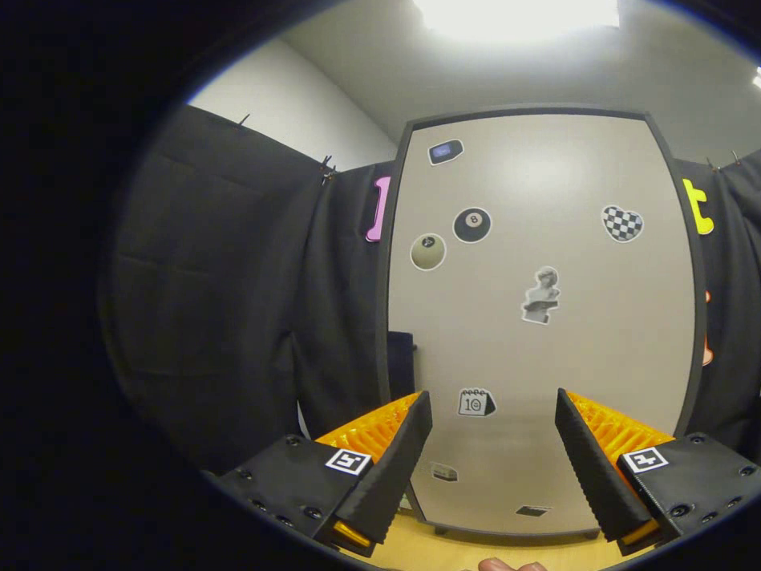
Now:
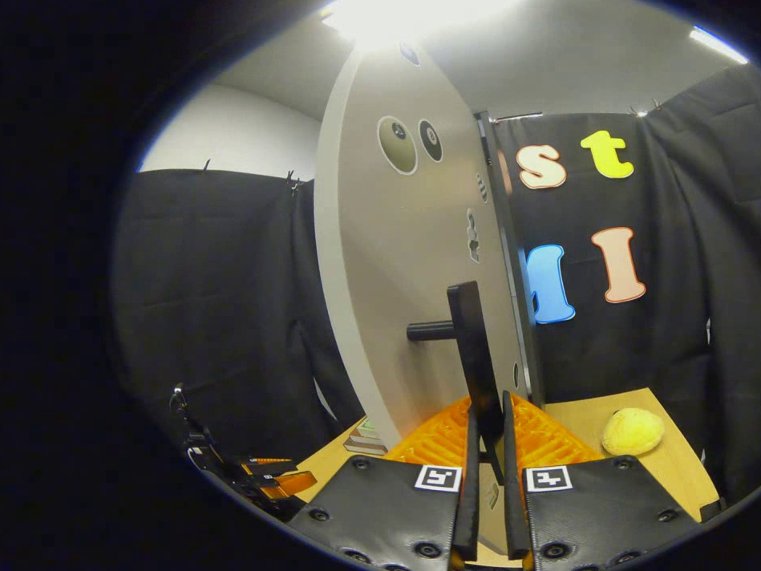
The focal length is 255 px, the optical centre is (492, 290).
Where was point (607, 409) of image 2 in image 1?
hidden
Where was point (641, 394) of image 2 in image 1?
hidden
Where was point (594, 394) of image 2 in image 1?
hidden
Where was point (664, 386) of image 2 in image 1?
hidden
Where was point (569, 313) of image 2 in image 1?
hidden
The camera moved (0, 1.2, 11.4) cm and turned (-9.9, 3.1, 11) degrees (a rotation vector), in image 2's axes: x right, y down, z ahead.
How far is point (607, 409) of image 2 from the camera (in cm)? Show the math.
Same point in image 1: hidden, so can't triangulate
Depth by eye ≈ 73.6 cm
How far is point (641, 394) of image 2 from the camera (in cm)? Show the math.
Same point in image 1: hidden, so can't triangulate
Depth by eye ≈ 74.6 cm
